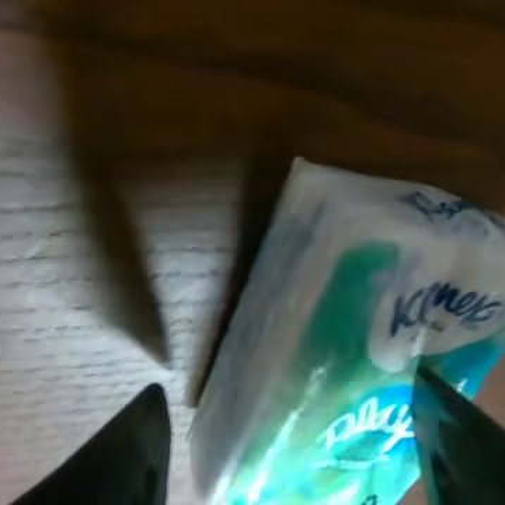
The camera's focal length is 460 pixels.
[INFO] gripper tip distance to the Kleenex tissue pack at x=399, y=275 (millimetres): 43
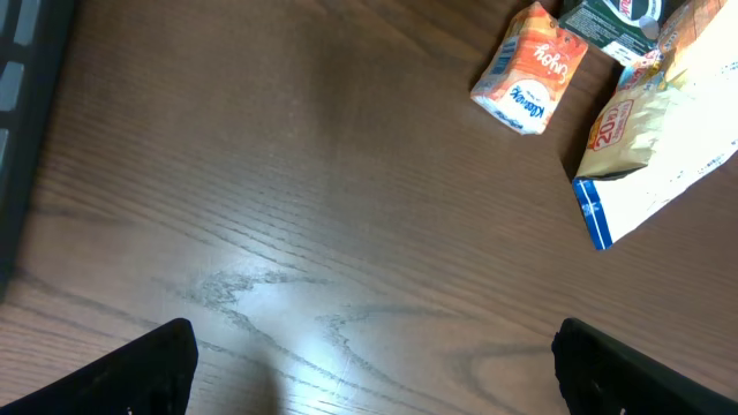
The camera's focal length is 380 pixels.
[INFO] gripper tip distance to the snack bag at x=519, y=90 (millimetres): 213
